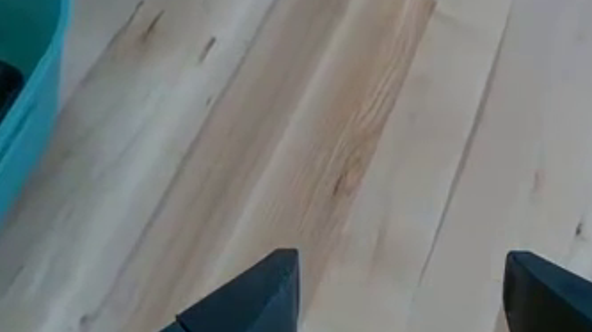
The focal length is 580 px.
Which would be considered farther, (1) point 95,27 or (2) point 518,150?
(2) point 518,150

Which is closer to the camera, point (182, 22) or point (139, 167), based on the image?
point (139, 167)

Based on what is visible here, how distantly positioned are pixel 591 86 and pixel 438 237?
15.2cm

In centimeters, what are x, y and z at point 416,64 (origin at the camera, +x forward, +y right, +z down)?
(30.9, 6.6, -5.5)

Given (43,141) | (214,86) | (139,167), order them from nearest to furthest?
(43,141) → (139,167) → (214,86)

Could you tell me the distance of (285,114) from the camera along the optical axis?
0.28 meters

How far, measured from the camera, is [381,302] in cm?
25.8

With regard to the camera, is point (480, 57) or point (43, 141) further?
point (480, 57)

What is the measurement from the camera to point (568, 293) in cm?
8.0

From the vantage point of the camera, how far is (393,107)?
0.30 m

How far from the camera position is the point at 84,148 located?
0.25 meters

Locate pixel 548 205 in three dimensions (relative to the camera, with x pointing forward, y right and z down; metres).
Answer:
(0.300, 0.137, 0.021)

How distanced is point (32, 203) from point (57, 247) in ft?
0.07

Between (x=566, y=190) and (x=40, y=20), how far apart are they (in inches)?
10.43

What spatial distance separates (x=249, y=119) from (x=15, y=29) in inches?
3.94

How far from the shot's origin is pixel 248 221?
0.26 metres

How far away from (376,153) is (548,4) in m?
0.17

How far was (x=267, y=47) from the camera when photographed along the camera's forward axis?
0.29 m

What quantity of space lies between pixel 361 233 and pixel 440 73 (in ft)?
0.34

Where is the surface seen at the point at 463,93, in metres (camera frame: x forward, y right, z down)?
(0.311, 0.092, -0.040)

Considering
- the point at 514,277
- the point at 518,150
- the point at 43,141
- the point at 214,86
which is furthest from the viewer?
the point at 518,150

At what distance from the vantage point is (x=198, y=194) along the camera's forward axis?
10.05 inches

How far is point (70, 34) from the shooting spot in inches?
10.50
